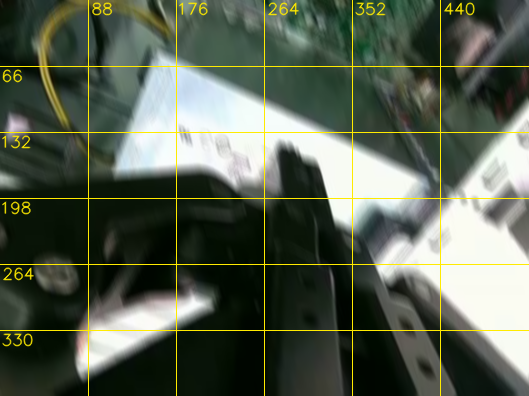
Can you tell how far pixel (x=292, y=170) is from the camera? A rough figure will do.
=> about 15 centimeters
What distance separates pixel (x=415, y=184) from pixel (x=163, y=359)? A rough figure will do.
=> about 18 centimeters
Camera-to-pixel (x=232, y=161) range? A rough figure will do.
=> about 22 centimeters
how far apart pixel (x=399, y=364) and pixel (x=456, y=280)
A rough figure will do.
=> about 41 centimeters
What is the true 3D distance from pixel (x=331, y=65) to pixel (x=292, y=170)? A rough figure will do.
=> about 21 centimeters
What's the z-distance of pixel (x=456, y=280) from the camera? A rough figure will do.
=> about 46 centimeters
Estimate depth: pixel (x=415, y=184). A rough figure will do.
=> about 23 centimeters
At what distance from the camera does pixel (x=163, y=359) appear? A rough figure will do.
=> about 7 centimeters
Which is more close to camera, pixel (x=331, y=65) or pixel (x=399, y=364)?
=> pixel (x=399, y=364)
